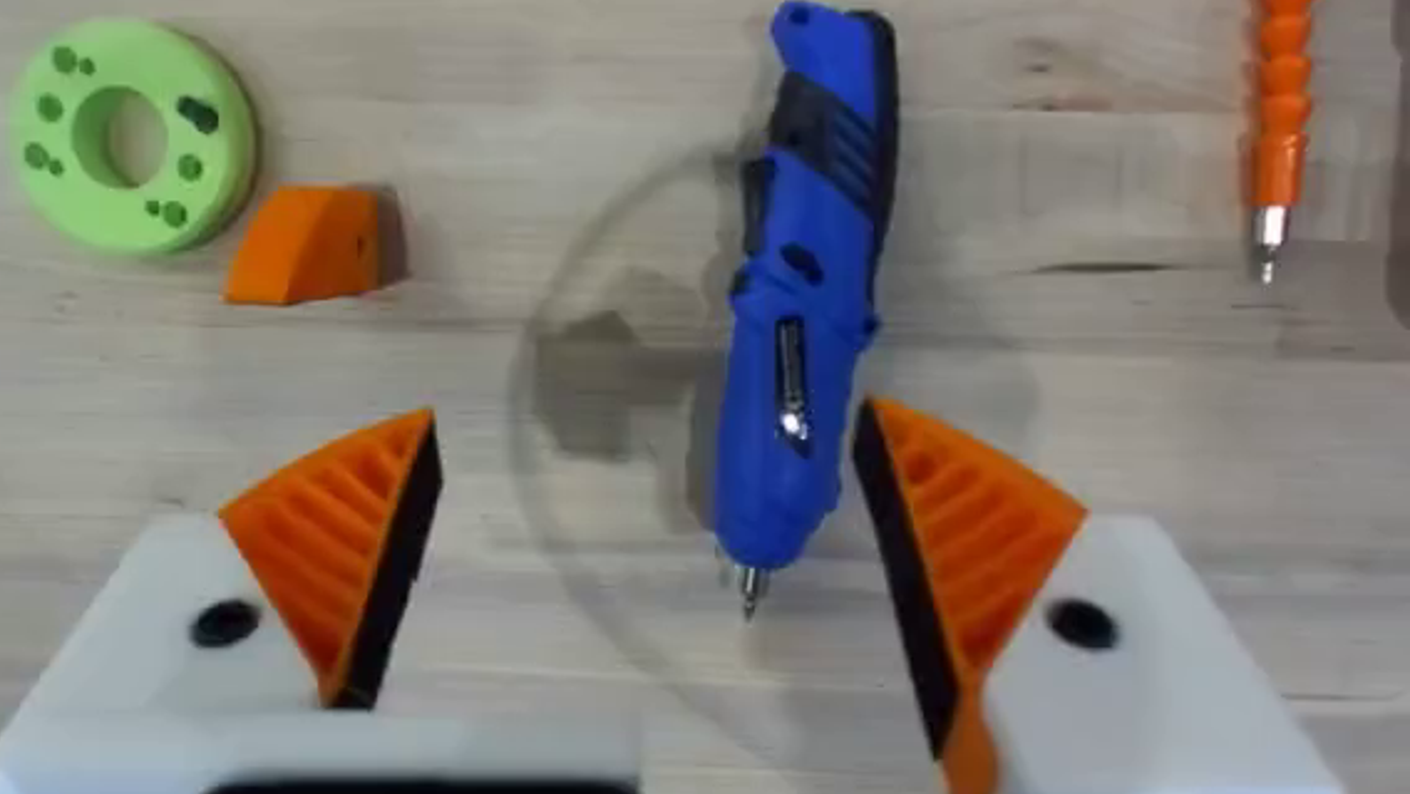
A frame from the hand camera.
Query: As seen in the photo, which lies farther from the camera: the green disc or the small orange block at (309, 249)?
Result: The green disc
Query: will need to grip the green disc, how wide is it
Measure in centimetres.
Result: 9.1 centimetres
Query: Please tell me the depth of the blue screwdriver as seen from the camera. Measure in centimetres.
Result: 31.5 centimetres
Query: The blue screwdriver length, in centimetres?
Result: 19.9 centimetres
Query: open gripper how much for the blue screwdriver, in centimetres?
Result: 5.3 centimetres
